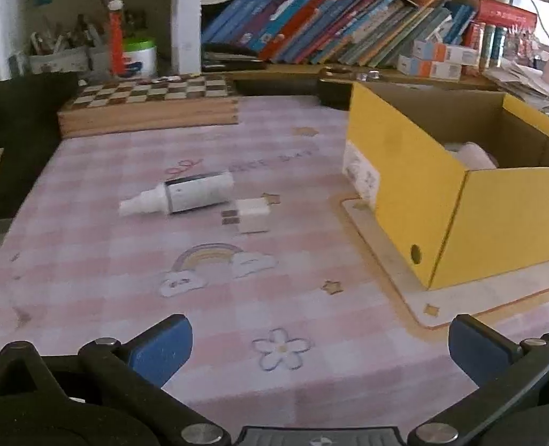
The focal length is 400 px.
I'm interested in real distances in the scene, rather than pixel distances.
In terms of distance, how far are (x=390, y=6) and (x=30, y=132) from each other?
72.7 centimetres

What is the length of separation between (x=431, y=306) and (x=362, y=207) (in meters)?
0.149

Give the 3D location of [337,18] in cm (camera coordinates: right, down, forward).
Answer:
(12.1, -42.1, 74.0)

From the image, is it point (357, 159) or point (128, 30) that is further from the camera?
point (128, 30)

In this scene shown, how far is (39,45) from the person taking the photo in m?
0.696

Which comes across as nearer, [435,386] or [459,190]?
[459,190]

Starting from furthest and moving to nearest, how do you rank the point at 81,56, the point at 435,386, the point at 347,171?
the point at 81,56 → the point at 347,171 → the point at 435,386

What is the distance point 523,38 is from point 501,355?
1000 mm

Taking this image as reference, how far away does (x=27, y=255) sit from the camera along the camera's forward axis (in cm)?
33.6

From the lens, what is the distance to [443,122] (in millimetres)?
456

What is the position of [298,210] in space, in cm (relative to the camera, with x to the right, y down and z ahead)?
(2.4, -1.2, 41.1)

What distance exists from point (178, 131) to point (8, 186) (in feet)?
0.851

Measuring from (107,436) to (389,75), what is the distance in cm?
83.1

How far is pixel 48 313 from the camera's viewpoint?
0.281m

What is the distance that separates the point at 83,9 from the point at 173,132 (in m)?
0.524

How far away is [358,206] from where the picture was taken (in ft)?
1.378

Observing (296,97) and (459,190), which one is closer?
(459,190)

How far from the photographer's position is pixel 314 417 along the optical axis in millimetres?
271

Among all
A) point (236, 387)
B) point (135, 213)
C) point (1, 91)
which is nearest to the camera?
point (236, 387)

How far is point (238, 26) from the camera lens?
2.355 feet

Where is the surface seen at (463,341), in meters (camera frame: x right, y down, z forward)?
(0.062, 0.040, 0.119)

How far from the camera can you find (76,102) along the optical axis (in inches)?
21.98

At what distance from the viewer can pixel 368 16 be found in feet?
2.444
